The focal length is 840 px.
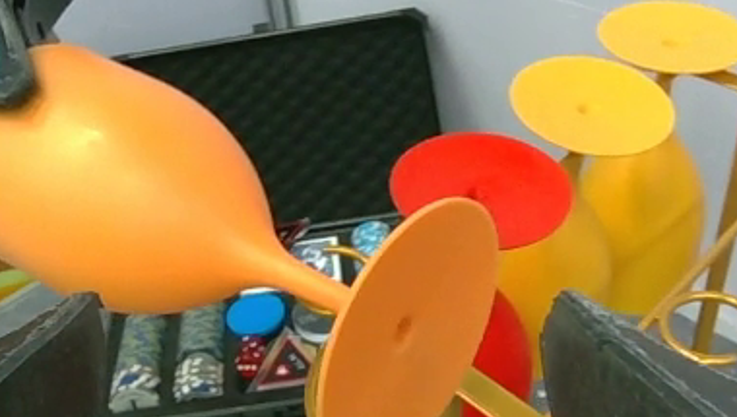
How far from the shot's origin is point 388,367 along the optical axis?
0.692ft

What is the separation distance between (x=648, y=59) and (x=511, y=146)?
10.1 cm

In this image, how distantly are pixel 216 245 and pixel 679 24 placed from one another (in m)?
0.31

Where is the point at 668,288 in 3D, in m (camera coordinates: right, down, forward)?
(0.173, 0.046, 0.493)

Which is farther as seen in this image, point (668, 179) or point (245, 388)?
point (245, 388)

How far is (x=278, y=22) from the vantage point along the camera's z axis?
40.08 inches

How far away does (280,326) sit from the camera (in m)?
0.70

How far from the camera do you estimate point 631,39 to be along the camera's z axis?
17.17 inches

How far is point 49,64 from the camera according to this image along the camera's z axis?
0.874 ft

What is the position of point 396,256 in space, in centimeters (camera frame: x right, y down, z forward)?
(0.6, 1.2, 20.1)

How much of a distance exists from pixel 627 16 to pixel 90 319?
38.9 centimetres

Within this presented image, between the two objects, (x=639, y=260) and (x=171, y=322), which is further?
(x=171, y=322)

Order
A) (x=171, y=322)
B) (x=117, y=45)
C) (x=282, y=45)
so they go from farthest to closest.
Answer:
(x=117, y=45), (x=282, y=45), (x=171, y=322)

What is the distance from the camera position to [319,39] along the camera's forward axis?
2.773 feet

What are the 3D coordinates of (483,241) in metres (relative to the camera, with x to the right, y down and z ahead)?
(0.030, 0.009, 0.223)

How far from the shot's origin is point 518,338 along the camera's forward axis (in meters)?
0.42

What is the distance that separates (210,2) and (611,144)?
692 mm

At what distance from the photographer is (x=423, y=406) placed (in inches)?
8.90

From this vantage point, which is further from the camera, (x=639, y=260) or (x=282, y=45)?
(x=282, y=45)

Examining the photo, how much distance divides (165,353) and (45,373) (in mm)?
597

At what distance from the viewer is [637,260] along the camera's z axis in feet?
1.57

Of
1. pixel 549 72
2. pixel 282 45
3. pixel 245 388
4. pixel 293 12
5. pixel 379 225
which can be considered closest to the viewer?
pixel 549 72

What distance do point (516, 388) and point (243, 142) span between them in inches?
19.48
